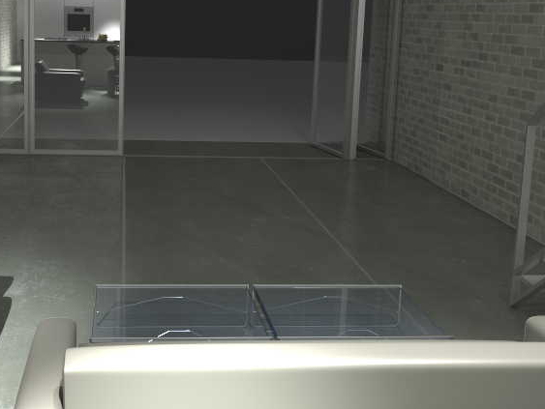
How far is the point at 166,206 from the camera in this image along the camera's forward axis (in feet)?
24.7

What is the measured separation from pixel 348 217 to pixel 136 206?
185 cm

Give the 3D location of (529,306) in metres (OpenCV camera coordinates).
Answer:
(1.55, 0.61, 5.40)

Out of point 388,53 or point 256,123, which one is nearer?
point 388,53

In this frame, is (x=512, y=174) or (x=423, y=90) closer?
(x=512, y=174)

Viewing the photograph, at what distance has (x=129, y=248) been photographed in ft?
20.3

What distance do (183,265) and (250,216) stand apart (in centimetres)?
158

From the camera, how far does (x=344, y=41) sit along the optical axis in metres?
10.3

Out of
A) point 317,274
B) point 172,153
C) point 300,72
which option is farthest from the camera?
point 300,72

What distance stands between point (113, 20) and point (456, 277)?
543cm

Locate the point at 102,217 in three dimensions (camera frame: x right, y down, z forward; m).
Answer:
(-1.41, 0.11, 7.03)

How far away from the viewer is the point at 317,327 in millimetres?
4096

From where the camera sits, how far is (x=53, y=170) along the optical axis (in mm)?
8888

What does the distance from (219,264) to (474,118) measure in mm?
3391

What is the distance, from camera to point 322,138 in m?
11.0

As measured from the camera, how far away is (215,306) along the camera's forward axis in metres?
4.28

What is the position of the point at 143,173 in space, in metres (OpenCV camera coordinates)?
(-1.36, -0.33, 8.96)

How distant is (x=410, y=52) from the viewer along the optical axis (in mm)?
9866

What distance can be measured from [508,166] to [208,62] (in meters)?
22.2

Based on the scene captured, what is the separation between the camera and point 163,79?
68.9 feet

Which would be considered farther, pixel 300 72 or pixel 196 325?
pixel 300 72

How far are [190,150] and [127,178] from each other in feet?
6.56

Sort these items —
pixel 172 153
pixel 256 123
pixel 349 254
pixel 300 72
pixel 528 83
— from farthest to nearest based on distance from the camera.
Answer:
pixel 300 72 > pixel 256 123 > pixel 172 153 > pixel 528 83 > pixel 349 254
